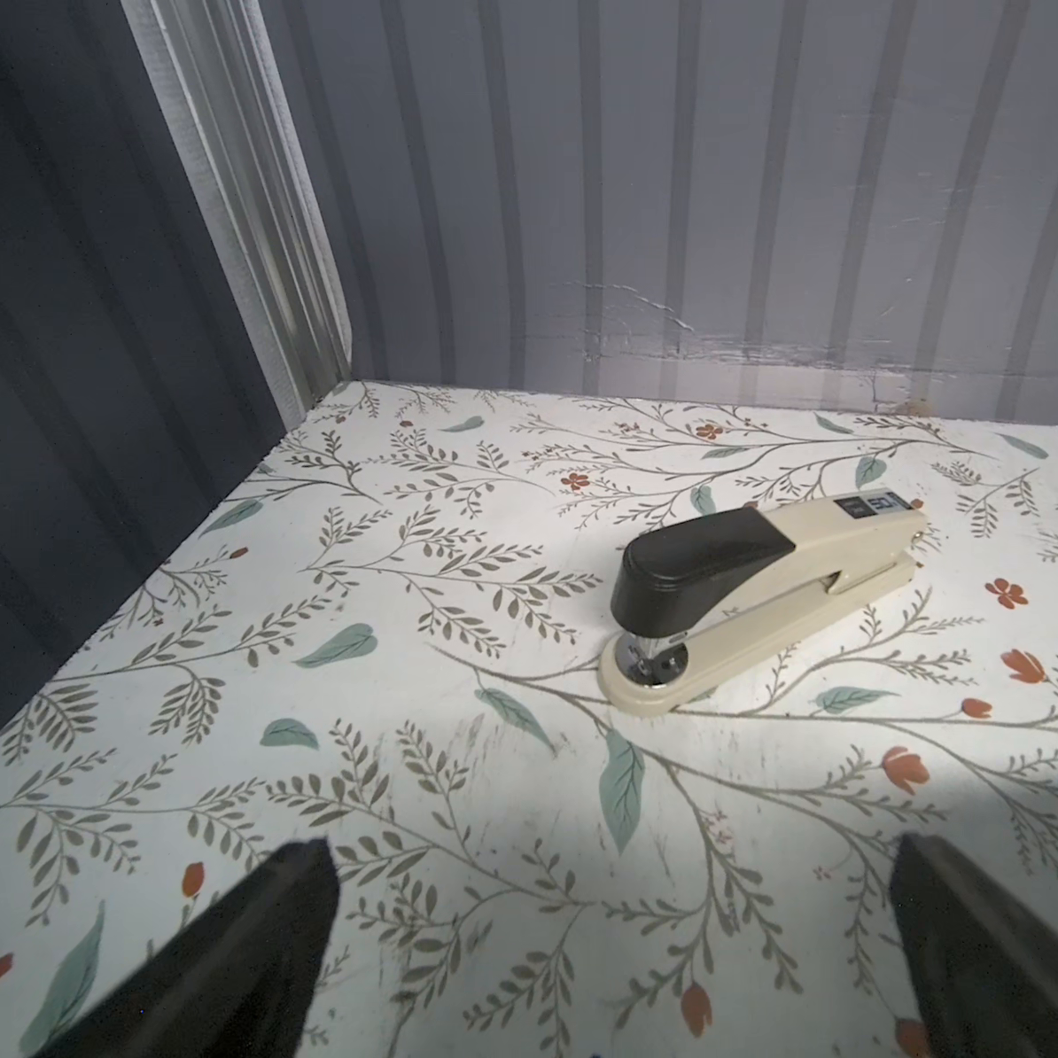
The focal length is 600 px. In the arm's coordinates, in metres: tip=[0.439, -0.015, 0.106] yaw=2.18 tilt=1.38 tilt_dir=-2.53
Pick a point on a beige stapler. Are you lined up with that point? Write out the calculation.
Beige stapler: pixel (759, 587)
Going straight down, the gripper lands at: (618, 1051)
Offset right in the image ~ 0.055 m
Offset up in the image ~ 0.116 m
Image right, in the arm's axes = (cos(yaw), sin(yaw)) = (cos(2.18), sin(2.18)) = (-0.572, 0.820)
Image up, in the arm's axes = (-sin(yaw), cos(yaw)) = (-0.820, -0.572)
Move = offset right * image right + offset up * image up = 0.055 * (-0.572, 0.820) + 0.116 * (-0.820, -0.572) = (-0.127, -0.021) m
Target = tip + move = (0.439, -0.015) + (-0.127, -0.021) = (0.312, -0.036) m
Distance to move = sqrt((-0.127)**2 + (-0.021)**2) = 0.129 m
Lined up (within 0.02 m)? 0.129 >= 0.02, so no
